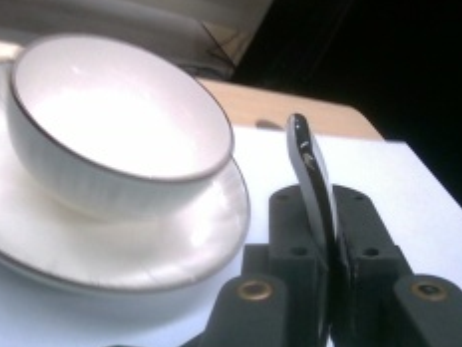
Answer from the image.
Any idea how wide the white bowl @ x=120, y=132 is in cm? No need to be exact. Maybe 10 cm.
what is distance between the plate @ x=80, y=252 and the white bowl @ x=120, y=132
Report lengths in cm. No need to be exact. approx 7 cm
